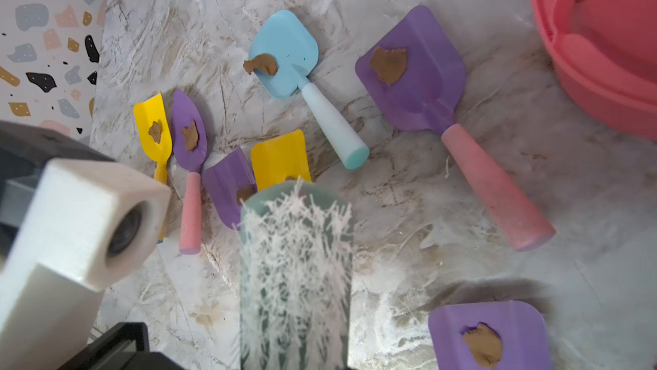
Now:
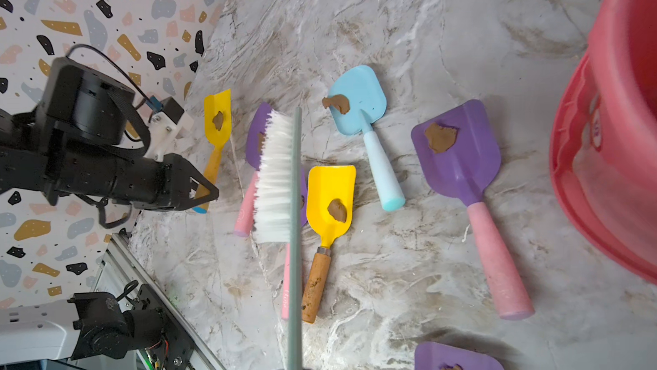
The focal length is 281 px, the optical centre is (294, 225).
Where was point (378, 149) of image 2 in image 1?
[322, 102]
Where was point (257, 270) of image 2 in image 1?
[222, 286]
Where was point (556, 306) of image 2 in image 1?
[572, 217]
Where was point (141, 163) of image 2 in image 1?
moved
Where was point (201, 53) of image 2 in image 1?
[97, 61]
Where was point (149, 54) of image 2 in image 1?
[30, 76]
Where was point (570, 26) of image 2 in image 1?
out of view
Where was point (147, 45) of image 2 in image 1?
[24, 64]
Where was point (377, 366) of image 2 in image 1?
[387, 352]
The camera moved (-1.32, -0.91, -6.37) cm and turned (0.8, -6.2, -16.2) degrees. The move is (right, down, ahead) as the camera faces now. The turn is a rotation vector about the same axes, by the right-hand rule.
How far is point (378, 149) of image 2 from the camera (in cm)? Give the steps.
In image 1: (322, 102)
Lens distortion: small, but non-square pixels can throw off triangulation
Estimated depth ≈ 33.8 cm
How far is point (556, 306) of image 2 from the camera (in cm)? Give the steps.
In image 1: (572, 217)
Lens distortion: small
Without the rotation = (572, 217) rotated by (-0.8, 6.2, 16.2) degrees = (629, 313)
Parallax in x = 629 − 556 = 73 px
Pixels from centre = 629 − 294 = 335 px
Depth = (focal length × move right − pixels from centre × move ahead) / parallax = (281 × (-1.32) − 335 × (-6.37)) / 73 = (-370.92 − (-2133.95)) / 73 = 1763.03 / 73 = 24.2 cm
